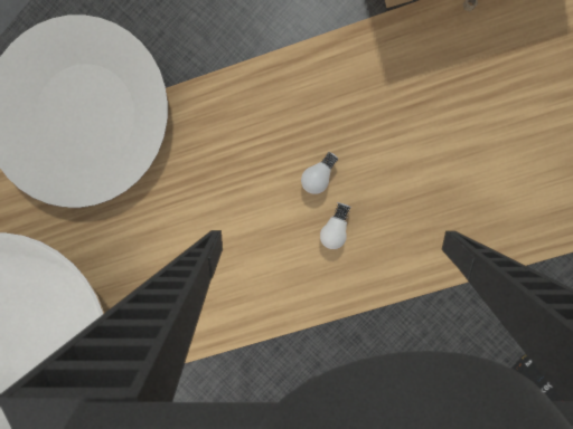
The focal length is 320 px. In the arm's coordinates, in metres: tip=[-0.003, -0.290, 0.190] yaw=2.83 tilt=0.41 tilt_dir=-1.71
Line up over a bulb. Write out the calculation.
Bulb: pixel (336, 228)
Where the gripper would land: (320, 227)
Offset right in the picture ≈ 0.012 m
Offset up in the picture ≈ 0.001 m
Picture right, in the arm's axes = (cos(yaw), sin(yaw)) = (cos(2.83), sin(2.83)) = (-0.952, 0.307)
Picture up, in the arm's axes = (-sin(yaw), cos(yaw)) = (-0.307, -0.952)
Move = offset right × picture right + offset up × picture up = 0.012 × (-0.952, 0.307) + 0.001 × (-0.307, -0.952) = (-0.012, 0.003) m
Target = tip + move = (-0.003, -0.290) + (-0.012, 0.003) = (-0.015, -0.287) m
Distance to move = √((-0.012)² + 0.003²) = 0.012 m
Lined up before moving (within 0.02 m)? 0.012 < 0.02, so yes
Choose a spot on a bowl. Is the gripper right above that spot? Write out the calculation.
Bowl: pixel (38, 306)
Where the gripper would land: (320, 227)
Offset right in the picture ≈ -0.263 m
Offset up in the picture ≈ -0.075 m
Picture right, in the arm's axes = (cos(yaw), sin(yaw)) = (cos(2.83), sin(2.83)) = (-0.952, 0.307)
Picture up, in the arm's axes = (-sin(yaw), cos(yaw)) = (-0.307, -0.952)
Move = offset right × picture right + offset up × picture up = -0.263 × (-0.952, 0.307) + (-0.075) × (-0.307, -0.952) = (0.273, -0.009) m
Target = tip + move = (-0.003, -0.290) + (0.273, -0.009) = (0.270, -0.299) m
Distance to move = √(0.273² + (-0.009)²) = 0.273 m
Lined up (within 0.02 m)? 0.273 ≥ 0.02, so no
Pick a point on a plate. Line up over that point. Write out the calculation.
Plate: pixel (78, 111)
Where the gripper would land: (320, 227)
Offset right in the picture ≈ -0.224 m
Offset up in the picture ≈ 0.108 m
Picture right, in the arm's axes = (cos(yaw), sin(yaw)) = (cos(2.83), sin(2.83)) = (-0.952, 0.307)
Picture up, in the arm's axes = (-sin(yaw), cos(yaw)) = (-0.307, -0.952)
Move = offset right × picture right + offset up × picture up = -0.224 × (-0.952, 0.307) + 0.108 × (-0.307, -0.952) = (0.180, -0.172) m
Target = tip + move = (-0.003, -0.290) + (0.180, -0.172) = (0.177, -0.462) m
Distance to move = √(0.180² + (-0.172)²) = 0.249 m
Lined up before moving (within 0.02 m)? 0.249 ≥ 0.02, so no
